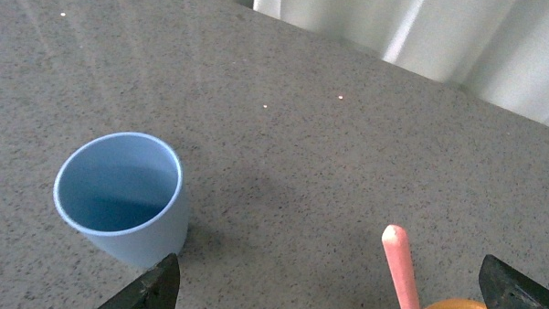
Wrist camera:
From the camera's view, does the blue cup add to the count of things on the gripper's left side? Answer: Yes.
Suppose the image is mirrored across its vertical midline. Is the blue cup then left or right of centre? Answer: Right.
